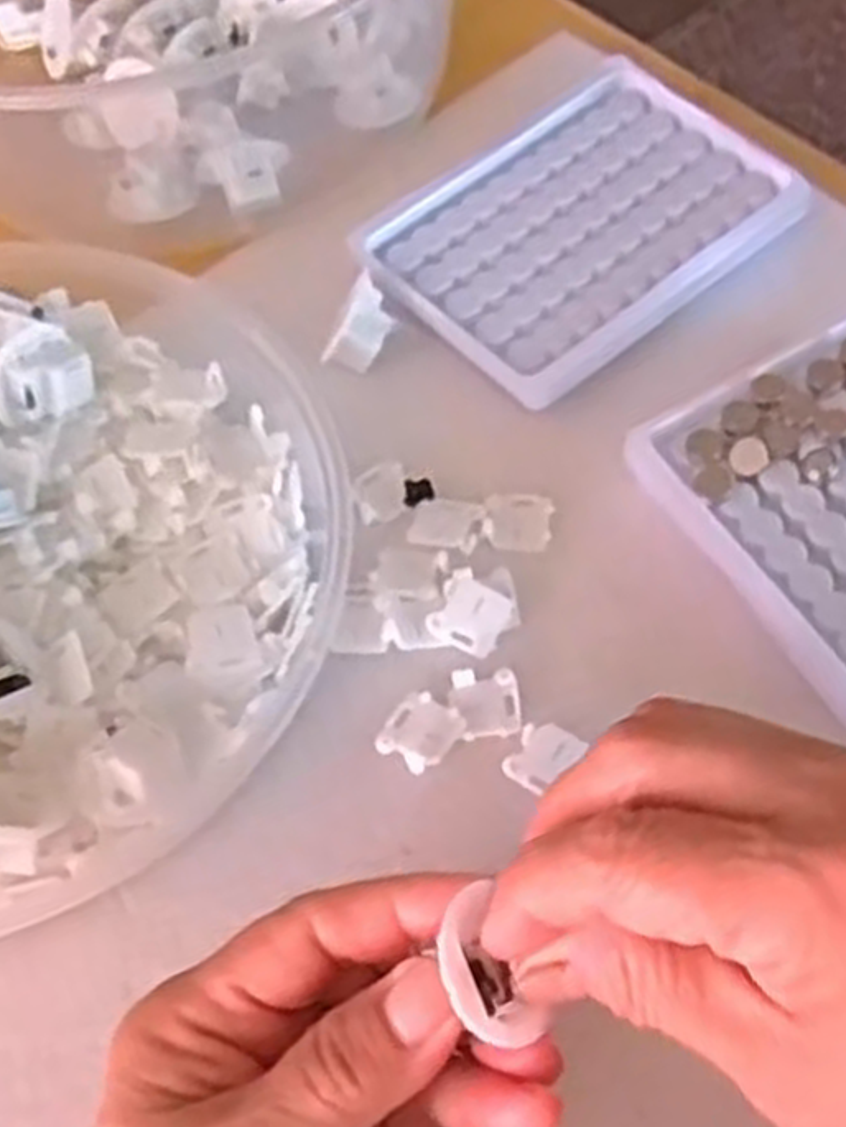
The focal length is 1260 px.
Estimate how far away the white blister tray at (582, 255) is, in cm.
43.3
